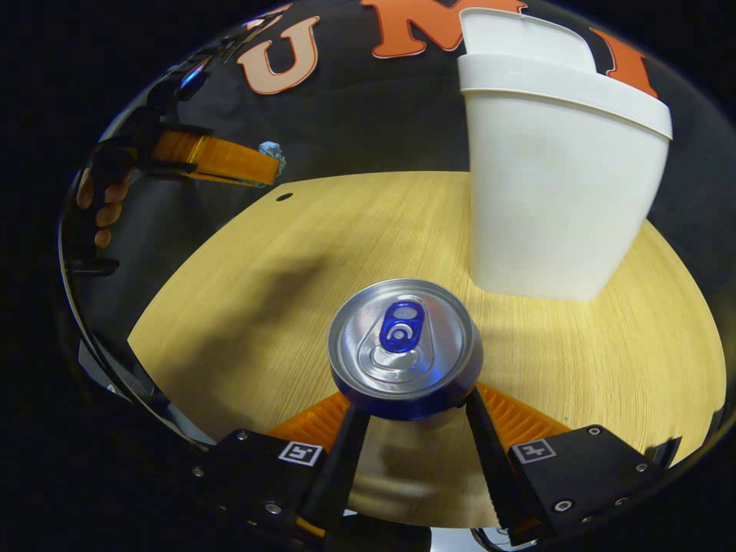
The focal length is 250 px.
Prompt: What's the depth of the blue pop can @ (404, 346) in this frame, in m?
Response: 0.094 m

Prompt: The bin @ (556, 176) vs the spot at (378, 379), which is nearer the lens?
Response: the spot at (378, 379)

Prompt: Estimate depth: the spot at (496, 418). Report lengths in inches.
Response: 3.3 in

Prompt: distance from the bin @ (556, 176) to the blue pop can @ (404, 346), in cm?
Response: 15.5 cm

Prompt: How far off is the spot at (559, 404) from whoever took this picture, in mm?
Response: 128 mm

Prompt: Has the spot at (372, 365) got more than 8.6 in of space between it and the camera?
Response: no

